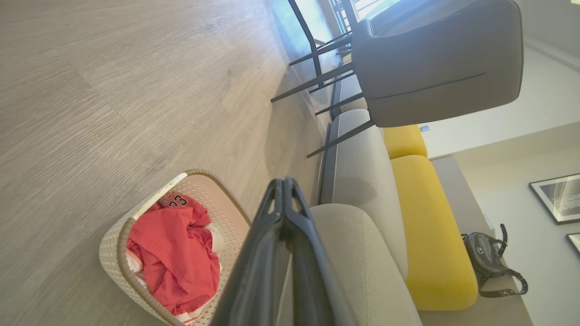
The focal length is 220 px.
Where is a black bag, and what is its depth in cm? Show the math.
Pixel: (490, 268)
Opposite edges: (487, 235), (505, 296)
Size in the image = √((505 − 487)² + (296 − 235)²) = 64 px
Actual size ≈ 41.4 cm
Depth = focal length × actual size ÷ size in the image = 220 × 41.4 ÷ 64 = 142.3 cm
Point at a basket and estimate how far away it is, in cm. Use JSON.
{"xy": [196, 182], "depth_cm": 46.6}
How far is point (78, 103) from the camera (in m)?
0.410
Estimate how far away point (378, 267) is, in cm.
62.3
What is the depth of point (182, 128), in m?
0.604
